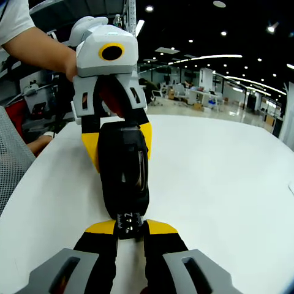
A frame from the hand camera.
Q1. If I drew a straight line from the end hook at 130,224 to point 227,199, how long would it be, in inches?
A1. 5.4in

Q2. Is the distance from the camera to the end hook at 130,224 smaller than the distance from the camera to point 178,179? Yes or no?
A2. yes

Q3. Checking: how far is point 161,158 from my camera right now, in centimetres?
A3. 23.7cm

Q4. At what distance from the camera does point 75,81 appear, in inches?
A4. 5.7in

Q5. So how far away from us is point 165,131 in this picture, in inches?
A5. 14.0in

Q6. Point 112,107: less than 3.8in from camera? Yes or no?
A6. no

